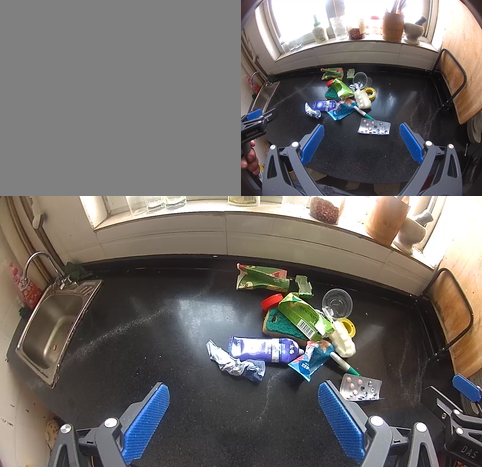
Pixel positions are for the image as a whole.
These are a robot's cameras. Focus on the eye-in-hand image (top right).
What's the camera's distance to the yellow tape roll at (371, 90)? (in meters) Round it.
Around 0.40 m.
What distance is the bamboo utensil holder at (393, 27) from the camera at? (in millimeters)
Depth: 277 mm.
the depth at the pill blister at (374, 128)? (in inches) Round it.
Its depth is about 13 in.
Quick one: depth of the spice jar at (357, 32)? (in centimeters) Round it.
The depth is 35 cm.
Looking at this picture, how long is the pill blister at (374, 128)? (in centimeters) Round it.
My estimate is 11 cm.
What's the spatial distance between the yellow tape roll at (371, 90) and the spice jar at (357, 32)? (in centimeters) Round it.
They're about 28 cm apart.
